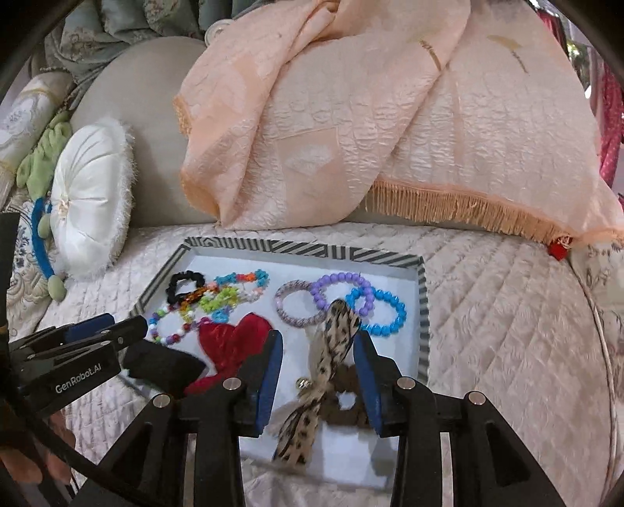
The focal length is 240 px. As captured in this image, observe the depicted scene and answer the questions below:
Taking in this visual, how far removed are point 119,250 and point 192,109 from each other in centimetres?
31.8

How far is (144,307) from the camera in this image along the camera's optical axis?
26.2cm

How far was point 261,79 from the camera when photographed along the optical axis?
246mm

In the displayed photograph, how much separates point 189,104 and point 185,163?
12.6cm

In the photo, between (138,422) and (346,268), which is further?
(346,268)

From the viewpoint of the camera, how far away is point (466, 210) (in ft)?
0.944

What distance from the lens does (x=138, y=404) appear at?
0.192 meters

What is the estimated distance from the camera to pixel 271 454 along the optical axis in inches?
6.25

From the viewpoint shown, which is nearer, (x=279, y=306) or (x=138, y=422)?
(x=138, y=422)

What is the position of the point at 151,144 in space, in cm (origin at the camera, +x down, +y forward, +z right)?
(-27.7, 36.3, -34.1)

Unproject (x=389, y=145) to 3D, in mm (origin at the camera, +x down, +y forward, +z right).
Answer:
(-157, 247, 90)

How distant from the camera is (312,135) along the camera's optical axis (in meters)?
0.278

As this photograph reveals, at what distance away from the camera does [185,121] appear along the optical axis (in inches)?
12.44

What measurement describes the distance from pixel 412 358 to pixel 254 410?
0.174 m

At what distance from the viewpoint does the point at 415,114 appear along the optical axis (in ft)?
0.732

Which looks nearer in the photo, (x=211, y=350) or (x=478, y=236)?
(x=211, y=350)

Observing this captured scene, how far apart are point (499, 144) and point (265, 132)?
330 millimetres

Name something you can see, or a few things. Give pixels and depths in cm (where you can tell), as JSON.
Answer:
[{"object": "blue bead bracelet", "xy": [380, 312]}, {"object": "leopard-print bow", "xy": [332, 351], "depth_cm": 18.8}, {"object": "brown scrunchie", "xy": [343, 394], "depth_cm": 17.5}]
